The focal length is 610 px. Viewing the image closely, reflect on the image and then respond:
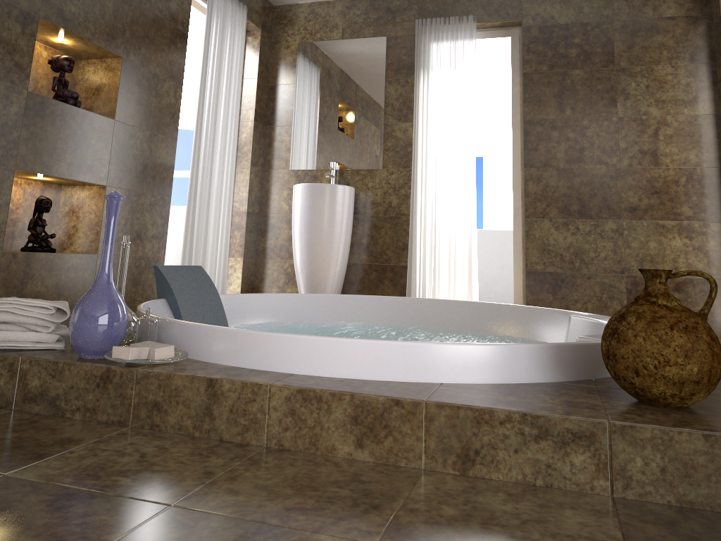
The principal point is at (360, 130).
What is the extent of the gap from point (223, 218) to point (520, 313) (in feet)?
7.47

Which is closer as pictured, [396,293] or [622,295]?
[622,295]

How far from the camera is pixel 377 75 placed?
483cm

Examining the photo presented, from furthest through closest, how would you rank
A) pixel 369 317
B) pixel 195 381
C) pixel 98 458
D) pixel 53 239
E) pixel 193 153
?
pixel 193 153 → pixel 53 239 → pixel 369 317 → pixel 195 381 → pixel 98 458

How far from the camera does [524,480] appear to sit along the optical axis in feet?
3.64

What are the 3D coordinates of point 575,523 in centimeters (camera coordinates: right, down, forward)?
(33, 61, 95)

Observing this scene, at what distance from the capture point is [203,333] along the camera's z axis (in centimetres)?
154

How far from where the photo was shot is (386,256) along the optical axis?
178 inches

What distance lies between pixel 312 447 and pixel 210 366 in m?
0.35

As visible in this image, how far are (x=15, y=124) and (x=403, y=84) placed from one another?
2.80 m

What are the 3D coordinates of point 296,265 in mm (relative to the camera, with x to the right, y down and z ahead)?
(-453, 958, 4329)

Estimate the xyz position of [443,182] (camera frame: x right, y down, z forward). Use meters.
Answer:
(0.61, 0.38, 4.47)

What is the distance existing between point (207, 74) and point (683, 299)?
344cm

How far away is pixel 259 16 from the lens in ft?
16.4

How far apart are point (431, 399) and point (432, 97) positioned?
139 inches

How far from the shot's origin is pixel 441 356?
138cm

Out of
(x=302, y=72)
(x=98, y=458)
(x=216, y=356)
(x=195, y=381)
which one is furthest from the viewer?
(x=302, y=72)

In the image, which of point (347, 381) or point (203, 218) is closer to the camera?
point (347, 381)

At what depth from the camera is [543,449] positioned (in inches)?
43.8

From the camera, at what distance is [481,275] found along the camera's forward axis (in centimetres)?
677

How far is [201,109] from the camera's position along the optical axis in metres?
4.02

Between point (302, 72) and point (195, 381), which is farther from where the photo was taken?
point (302, 72)

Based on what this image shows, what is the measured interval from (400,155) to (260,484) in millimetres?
3645
